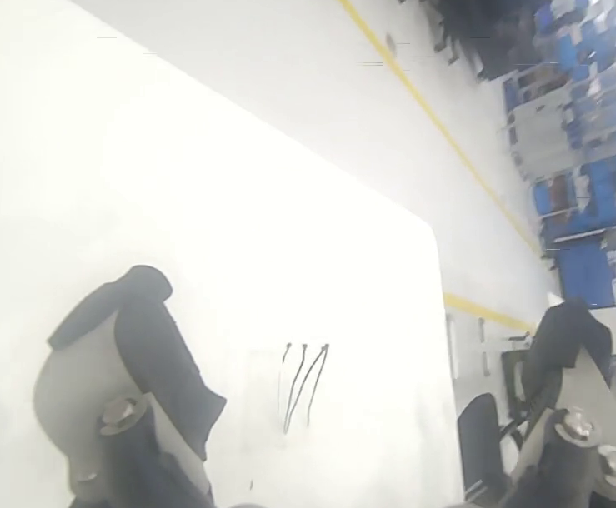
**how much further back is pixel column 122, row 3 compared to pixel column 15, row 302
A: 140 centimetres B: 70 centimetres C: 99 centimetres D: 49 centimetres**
C

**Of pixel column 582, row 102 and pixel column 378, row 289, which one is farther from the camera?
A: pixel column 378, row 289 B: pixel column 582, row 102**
B

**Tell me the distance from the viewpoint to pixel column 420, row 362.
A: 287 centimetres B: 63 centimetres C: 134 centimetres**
B

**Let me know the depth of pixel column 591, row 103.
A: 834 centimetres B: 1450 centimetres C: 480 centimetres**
C

